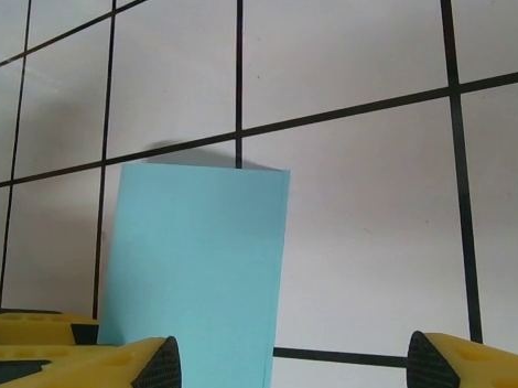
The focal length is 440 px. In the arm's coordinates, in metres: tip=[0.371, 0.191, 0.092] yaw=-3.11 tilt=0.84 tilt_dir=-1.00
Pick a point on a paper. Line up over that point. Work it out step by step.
Paper: pixel (194, 263)
Going straight down, the gripper lands at: (401, 331)
Gap right in the image: about -0.094 m
Gap up in the image: about 0.030 m
Image right, in the arm's axes = (cos(yaw), sin(yaw)) = (cos(-3.11), sin(-3.11)) = (-1.000, -0.032)
Image up, in the arm's axes = (-sin(yaw), cos(yaw)) = (0.032, -1.000)
Move = gap right * image right + gap up * image up = -0.094 * (-1.000, -0.032) + 0.030 * (0.032, -1.000) = (0.095, -0.027) m
Goal = tip + move = (0.371, 0.191) + (0.095, -0.027) = (0.466, 0.164) m
Distance to move = sqrt(0.095^2 + (-0.027)^2) = 0.099 m
Lined up already (within 0.02 m)? 0.099 >= 0.02, so no
